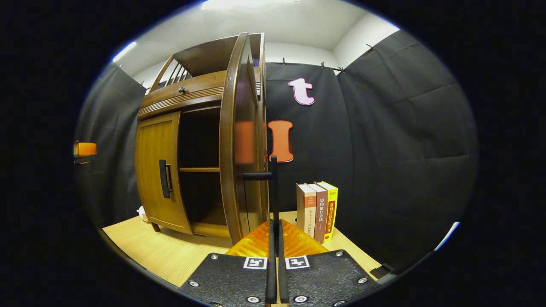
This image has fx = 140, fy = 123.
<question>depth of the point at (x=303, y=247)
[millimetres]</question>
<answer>78 mm</answer>
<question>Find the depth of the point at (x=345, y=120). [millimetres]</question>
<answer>1005 mm</answer>
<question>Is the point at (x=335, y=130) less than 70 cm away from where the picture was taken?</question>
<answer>no</answer>
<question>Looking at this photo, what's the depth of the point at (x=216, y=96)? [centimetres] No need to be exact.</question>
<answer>37 cm</answer>
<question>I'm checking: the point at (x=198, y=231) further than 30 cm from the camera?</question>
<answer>yes</answer>
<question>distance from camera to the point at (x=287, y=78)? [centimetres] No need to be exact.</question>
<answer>101 cm</answer>
